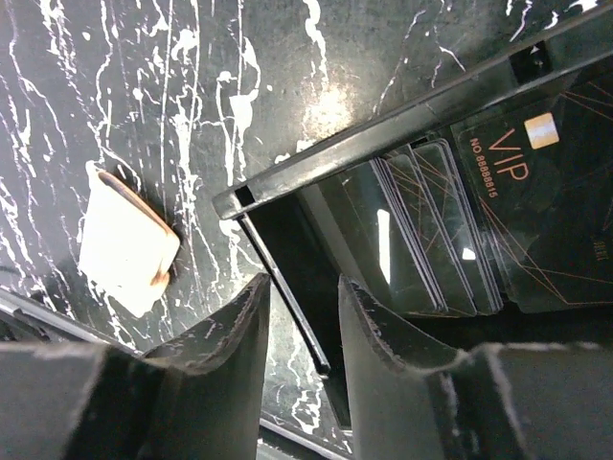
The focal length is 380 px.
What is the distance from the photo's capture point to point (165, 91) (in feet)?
0.74

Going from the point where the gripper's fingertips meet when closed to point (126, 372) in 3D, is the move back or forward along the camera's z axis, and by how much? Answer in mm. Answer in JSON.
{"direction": "back", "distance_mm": 107}

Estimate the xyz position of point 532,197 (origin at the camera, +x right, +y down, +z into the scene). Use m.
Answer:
(0.088, -0.014, 0.147)

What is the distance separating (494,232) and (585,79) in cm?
6.3

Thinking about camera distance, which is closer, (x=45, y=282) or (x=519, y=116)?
(x=519, y=116)

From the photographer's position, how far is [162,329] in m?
0.34

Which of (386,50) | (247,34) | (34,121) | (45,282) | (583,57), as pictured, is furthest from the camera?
(45,282)

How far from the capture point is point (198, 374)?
0.07 m

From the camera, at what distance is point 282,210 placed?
18.7 cm

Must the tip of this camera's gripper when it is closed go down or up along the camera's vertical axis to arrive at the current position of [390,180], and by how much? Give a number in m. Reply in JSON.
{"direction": "up", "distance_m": 0.043}

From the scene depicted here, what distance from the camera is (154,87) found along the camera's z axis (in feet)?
0.75

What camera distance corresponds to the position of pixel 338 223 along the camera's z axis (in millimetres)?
196

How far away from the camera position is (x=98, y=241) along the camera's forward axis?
0.30m

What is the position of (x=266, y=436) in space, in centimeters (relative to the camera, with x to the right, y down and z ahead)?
(-4.1, 18.9, 34.7)

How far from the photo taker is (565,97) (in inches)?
5.15

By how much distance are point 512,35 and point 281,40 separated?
0.333 feet

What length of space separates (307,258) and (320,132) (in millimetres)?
65

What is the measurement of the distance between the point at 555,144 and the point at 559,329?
0.250ft

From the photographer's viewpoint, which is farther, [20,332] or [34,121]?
[20,332]

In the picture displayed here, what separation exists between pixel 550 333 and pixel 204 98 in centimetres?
21.0

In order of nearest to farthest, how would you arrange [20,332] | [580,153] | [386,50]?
[580,153]
[386,50]
[20,332]

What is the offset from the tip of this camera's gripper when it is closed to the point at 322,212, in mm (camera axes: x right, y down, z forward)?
(8, -31, 49)

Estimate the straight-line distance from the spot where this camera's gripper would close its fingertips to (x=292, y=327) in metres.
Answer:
0.12

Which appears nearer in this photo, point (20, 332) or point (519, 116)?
point (519, 116)

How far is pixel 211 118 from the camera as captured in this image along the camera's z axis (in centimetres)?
21.9

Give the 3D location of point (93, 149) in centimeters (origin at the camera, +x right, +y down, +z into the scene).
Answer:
(-16.3, -6.4, 27.9)

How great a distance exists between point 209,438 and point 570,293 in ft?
0.50
